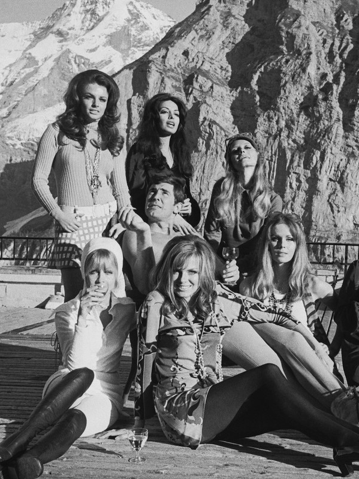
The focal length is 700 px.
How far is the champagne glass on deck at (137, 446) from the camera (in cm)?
343.9
